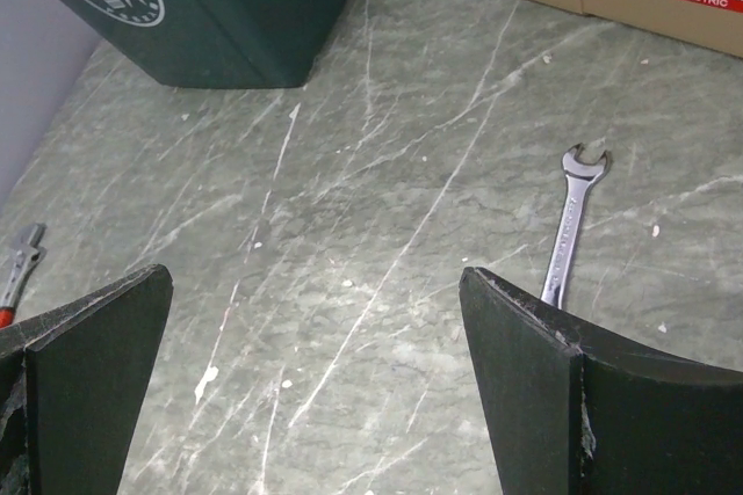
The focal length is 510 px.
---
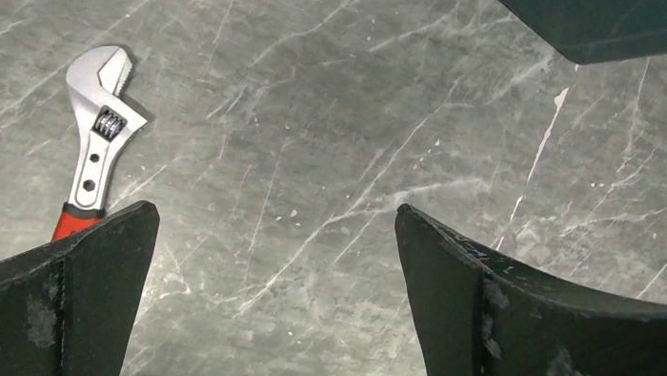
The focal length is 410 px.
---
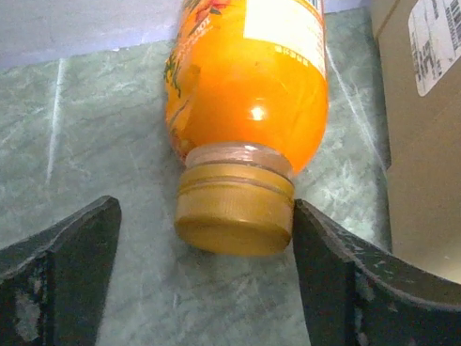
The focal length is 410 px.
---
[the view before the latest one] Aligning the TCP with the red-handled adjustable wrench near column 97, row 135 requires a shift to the left.
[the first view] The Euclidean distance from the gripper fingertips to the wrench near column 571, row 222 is 11 inches.
